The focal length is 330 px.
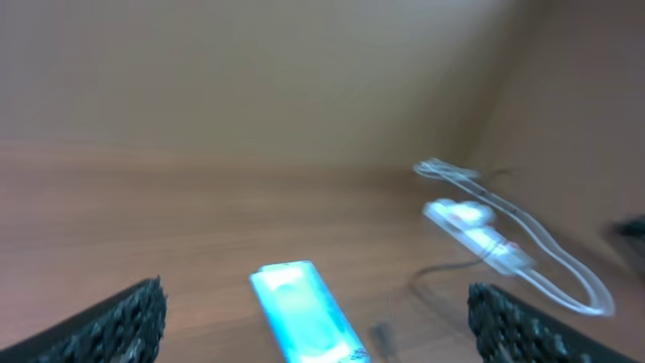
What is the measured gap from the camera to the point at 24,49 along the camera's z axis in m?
0.435

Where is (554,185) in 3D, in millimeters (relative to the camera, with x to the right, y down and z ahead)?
(620, 6, 866)

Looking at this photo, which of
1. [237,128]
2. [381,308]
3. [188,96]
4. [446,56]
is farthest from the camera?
[446,56]

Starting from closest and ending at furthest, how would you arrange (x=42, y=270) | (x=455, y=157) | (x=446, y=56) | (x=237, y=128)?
(x=42, y=270) < (x=237, y=128) < (x=446, y=56) < (x=455, y=157)

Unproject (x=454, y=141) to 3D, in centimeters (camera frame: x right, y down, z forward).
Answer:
(40.4, -12.6, 100.6)

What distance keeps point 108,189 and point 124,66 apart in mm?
194

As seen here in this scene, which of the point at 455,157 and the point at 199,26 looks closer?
the point at 199,26

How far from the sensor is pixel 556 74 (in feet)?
2.810

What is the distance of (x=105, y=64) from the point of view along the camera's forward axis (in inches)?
19.10

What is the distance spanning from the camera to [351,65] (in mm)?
694

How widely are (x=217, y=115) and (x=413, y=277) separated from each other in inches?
17.39

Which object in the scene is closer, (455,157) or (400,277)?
(400,277)

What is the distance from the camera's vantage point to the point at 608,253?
0.768m

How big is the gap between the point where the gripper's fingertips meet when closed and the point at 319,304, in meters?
0.290

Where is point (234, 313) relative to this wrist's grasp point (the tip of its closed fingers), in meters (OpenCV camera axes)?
(-0.088, 0.098, 0.233)

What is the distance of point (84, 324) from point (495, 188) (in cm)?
111.0

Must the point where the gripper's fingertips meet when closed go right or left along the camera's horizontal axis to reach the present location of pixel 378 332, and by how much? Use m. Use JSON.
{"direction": "right", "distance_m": 0.063}

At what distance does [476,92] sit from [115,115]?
89.9 centimetres

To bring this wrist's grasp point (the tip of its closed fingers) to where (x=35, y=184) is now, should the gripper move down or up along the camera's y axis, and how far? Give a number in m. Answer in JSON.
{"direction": "up", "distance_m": 0.032}

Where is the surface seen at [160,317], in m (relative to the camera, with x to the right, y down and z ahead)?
(-0.047, 0.039, 0.093)

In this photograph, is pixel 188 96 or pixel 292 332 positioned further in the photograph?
pixel 188 96

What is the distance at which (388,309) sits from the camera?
400mm

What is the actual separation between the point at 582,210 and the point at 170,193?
37.01 inches

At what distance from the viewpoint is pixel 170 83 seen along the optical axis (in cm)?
54.1

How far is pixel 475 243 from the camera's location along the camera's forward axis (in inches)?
23.95

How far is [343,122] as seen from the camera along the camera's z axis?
0.760 metres

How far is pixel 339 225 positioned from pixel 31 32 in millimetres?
509
